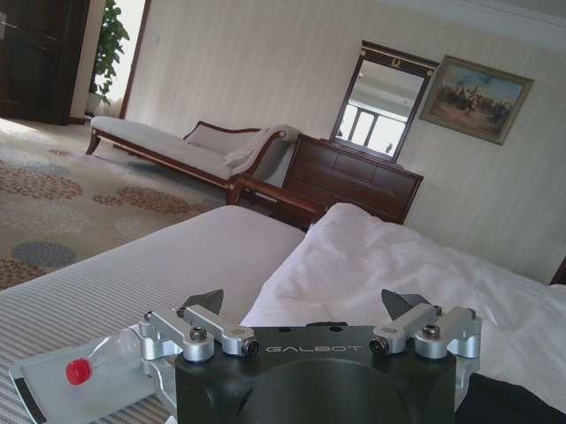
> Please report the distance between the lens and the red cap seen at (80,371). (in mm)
The red cap seen at (80,371) sits about 461 mm away.
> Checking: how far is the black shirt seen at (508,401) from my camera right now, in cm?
About 46.0 cm.
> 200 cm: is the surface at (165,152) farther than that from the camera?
Yes.
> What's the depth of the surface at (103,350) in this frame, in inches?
Approximately 19.6 in.
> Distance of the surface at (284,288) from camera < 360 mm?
No.
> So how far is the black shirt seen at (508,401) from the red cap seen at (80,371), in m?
Around 0.572 m.
